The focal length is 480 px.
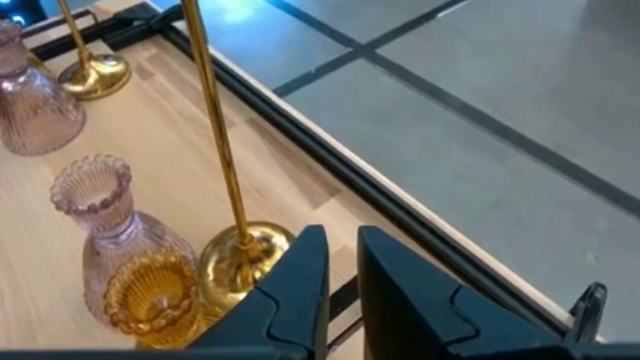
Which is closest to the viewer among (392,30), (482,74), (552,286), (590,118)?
(552,286)

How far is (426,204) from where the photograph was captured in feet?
5.350

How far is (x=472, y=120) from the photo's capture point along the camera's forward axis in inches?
75.20

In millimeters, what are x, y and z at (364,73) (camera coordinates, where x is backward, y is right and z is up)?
(-2156, 197, 483)

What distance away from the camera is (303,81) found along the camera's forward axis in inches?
83.86

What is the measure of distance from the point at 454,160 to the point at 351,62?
73.6 cm

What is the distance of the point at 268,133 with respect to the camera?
60.2 cm

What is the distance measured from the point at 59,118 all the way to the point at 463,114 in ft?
5.772

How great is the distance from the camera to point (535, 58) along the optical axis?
2188 mm

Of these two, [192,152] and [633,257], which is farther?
[633,257]

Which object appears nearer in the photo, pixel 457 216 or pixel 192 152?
pixel 192 152

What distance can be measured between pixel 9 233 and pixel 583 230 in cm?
161.0

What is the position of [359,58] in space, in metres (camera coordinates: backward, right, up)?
(-2.240, 0.185, 0.571)

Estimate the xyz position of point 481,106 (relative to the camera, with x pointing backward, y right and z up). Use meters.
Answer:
(-1.965, 0.654, 0.299)

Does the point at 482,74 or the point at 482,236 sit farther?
the point at 482,74

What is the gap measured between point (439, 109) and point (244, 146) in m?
1.508

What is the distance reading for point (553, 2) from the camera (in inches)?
99.24

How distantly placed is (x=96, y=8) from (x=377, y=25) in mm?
1798

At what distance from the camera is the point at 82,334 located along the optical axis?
10.76 inches

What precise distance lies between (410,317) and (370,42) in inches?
93.20

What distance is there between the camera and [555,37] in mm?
2294

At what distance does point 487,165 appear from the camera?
1.740m

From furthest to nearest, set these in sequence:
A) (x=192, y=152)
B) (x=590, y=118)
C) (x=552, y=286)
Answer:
(x=590, y=118) → (x=552, y=286) → (x=192, y=152)
